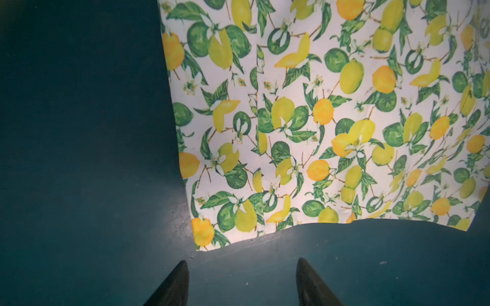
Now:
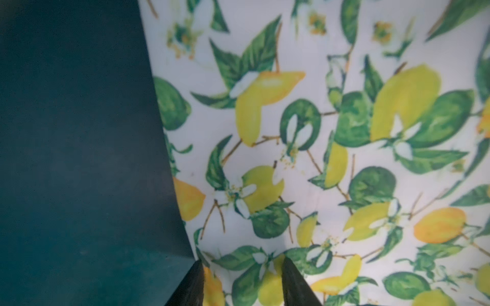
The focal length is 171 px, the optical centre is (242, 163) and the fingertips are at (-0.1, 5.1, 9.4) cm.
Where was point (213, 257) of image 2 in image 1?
[203, 200]
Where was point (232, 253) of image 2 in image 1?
[215, 194]
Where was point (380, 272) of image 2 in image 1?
[299, 203]
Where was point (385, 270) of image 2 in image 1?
[301, 201]
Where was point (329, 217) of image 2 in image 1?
[267, 170]
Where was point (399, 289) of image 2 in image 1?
[310, 211]
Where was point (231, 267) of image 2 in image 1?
[215, 203]
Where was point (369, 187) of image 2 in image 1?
[279, 151]
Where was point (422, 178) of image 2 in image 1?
[300, 145]
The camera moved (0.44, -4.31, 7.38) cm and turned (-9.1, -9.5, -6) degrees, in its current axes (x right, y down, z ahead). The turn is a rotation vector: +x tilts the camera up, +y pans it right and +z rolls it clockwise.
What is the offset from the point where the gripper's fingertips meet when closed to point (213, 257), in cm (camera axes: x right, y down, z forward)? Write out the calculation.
In image 1: (203, 200)
Lens distortion: small
Corrected for the turn = (203, 200) rotated by (9.1, 9.5, 6) degrees = (230, 169)
Shift in y = 169 − 257 = -88 px
Pixels from centre = 169 − 163 = 6 px
Depth = (focal length × move down − pixels from centre × move ahead) ÷ shift = (171 × (-4.31) − 6 × 7.38) ÷ (-88) = (-737.01 − 44.28) ÷ (-88) = -781.29 ÷ (-88) = 8.9 cm
Right of the camera ≈ -1.5 cm
Down from the camera ≈ 4.5 cm
From the fingertips = (right, down, depth) − fingertips = (-1.5, 4.5, 8.9) − (-0.1, 5.1, 9.4) = (-1.4, -0.6, -0.5) cm
Between the fingers? yes
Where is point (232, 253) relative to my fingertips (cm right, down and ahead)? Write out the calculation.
In image 1: (215, 194)
Lens distortion: small
Corrected for the turn = (215, 194) rotated by (9.1, 9.5, 6) degrees = (242, 165)
Shift in y = 165 − 253 = -88 px
Pixels from centre = 165 − 163 = 2 px
Depth = (focal length × move down − pixels from centre × move ahead) ÷ shift = (171 × (-4.31) − 2 × 7.38) ÷ (-88) = (-737.01 − 14.76) ÷ (-88) = -751.77 ÷ (-88) = 8.5 cm
Right of the camera ≈ -0.5 cm
Down from the camera ≈ 4.2 cm
From the fingertips = (right, down, depth) − fingertips = (-0.5, 4.2, 8.5) − (-0.1, 5.1, 9.4) = (-0.4, -0.9, -0.9) cm
Between the fingers? maybe
